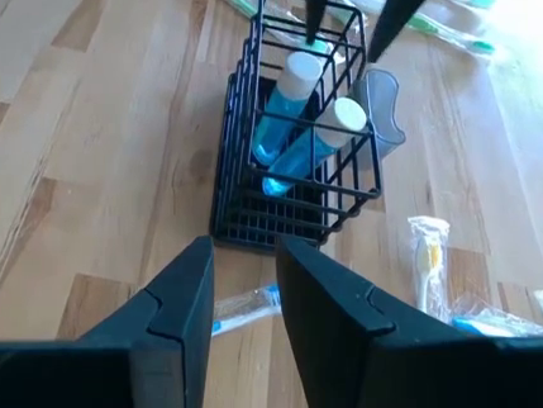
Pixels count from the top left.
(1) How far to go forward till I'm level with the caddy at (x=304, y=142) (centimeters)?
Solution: 14.4
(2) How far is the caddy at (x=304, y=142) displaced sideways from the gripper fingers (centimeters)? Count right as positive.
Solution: 4.5
